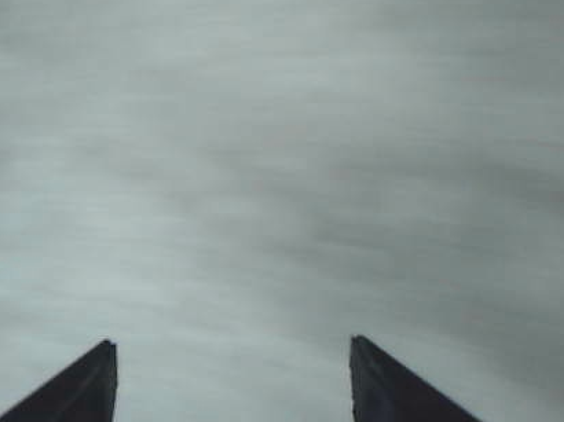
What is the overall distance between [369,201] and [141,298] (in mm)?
87

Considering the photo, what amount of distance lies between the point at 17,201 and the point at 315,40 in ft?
0.416

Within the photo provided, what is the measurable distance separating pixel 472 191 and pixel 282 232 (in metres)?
0.063

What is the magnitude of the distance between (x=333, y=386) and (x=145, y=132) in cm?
11.2

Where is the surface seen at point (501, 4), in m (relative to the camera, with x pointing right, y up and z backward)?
(0.072, 0.068, -0.214)

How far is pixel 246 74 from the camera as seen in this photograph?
224 millimetres

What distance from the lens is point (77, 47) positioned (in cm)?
23.6

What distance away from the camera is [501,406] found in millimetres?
199

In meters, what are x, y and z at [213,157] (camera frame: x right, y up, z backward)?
(-0.024, 0.019, -0.222)

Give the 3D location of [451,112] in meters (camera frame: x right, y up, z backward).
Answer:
(0.056, 0.033, -0.212)

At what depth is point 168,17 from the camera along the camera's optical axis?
0.231m

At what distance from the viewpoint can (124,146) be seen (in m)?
0.228

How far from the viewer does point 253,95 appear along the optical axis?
0.223 meters

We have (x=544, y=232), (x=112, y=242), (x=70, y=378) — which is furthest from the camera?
(x=112, y=242)

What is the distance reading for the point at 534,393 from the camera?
0.198 metres

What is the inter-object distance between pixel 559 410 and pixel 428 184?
0.079 m

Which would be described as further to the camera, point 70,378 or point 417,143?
point 417,143

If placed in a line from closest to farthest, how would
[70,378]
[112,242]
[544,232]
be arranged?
[70,378]
[544,232]
[112,242]

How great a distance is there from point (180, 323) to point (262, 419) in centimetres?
4.2

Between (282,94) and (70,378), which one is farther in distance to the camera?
(282,94)

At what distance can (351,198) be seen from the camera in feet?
0.699

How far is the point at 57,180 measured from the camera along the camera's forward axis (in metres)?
0.230
